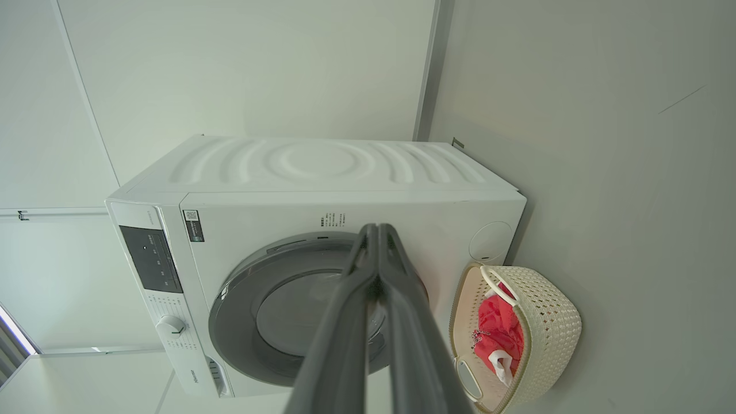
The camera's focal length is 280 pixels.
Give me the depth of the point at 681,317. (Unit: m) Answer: Depth: 0.361 m.
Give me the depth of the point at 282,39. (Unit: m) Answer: Depth: 0.900 m.
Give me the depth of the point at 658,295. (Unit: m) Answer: Depth: 0.391 m.
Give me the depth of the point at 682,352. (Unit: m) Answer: Depth: 0.356 m.
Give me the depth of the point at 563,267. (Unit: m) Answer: Depth: 0.568 m.
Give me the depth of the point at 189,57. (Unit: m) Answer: Depth: 0.872 m.
